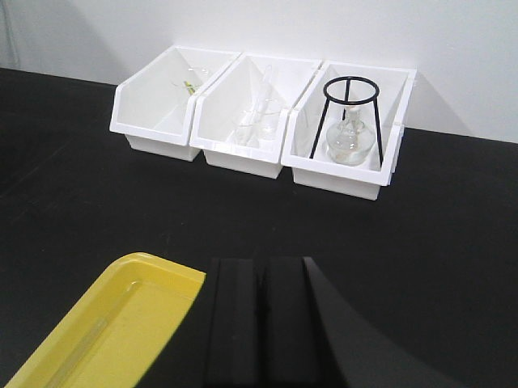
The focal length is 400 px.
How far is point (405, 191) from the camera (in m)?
0.61
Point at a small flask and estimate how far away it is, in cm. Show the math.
Position in the image: (350, 137)
Opposite edges: (334, 123), (367, 153)
Apparent span = √((367 - 334)² + (153 - 123)²) = 45 px
Actual span ≈ 7.5 cm
Depth = focal length × actual span / apparent span = 400 × 7.5 / 45 = 66.7 cm
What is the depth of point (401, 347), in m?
0.43
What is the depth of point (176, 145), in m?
0.69
